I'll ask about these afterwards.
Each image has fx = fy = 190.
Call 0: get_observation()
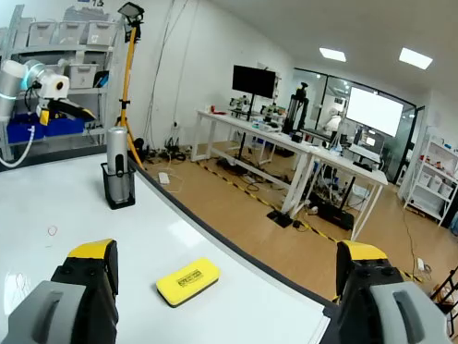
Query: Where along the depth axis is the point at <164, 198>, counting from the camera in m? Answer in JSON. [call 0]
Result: {"estimate_m": 0.52}
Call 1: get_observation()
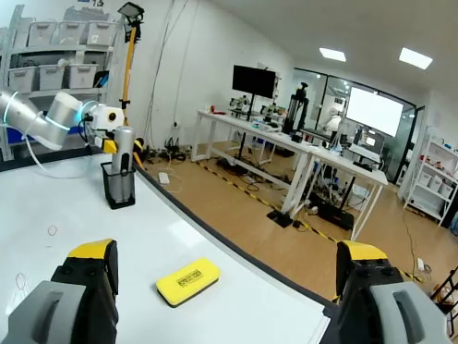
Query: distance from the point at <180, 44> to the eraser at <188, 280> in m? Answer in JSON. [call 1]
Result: {"estimate_m": 3.05}
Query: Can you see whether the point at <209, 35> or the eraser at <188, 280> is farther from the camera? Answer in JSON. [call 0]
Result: {"estimate": "point at <209, 35>"}
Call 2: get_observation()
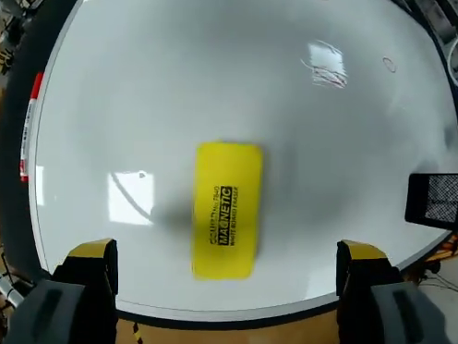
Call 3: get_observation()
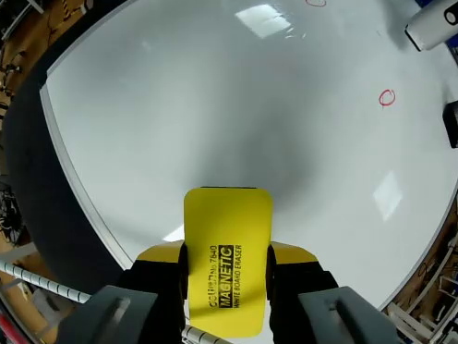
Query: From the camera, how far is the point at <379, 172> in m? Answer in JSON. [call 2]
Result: {"estimate_m": 0.19}
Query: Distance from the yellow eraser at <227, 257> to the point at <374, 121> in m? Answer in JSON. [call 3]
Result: {"estimate_m": 0.21}
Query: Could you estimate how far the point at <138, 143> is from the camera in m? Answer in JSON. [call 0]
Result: {"estimate_m": 2.07}
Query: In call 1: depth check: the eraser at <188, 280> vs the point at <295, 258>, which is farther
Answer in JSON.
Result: {"estimate": "point at <295, 258>"}
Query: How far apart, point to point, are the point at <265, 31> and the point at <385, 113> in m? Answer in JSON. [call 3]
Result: {"estimate_m": 0.17}
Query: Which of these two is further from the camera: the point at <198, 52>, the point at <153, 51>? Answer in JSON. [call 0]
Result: {"estimate": "point at <198, 52>"}
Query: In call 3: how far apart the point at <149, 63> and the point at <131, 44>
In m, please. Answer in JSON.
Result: {"estimate_m": 0.04}
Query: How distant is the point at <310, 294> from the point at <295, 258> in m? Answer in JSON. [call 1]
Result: {"estimate_m": 1.27}
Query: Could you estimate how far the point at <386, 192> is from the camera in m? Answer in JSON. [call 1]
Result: {"estimate_m": 3.17}
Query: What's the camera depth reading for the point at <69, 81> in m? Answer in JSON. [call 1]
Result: {"estimate_m": 1.17}
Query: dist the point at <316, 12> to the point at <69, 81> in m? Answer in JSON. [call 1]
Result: {"estimate_m": 3.46}
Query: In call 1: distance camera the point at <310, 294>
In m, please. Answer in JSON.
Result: {"estimate_m": 0.30}
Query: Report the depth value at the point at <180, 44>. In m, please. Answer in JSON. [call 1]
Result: {"estimate_m": 2.40}
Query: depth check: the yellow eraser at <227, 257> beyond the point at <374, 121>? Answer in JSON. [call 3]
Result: {"estimate": false}
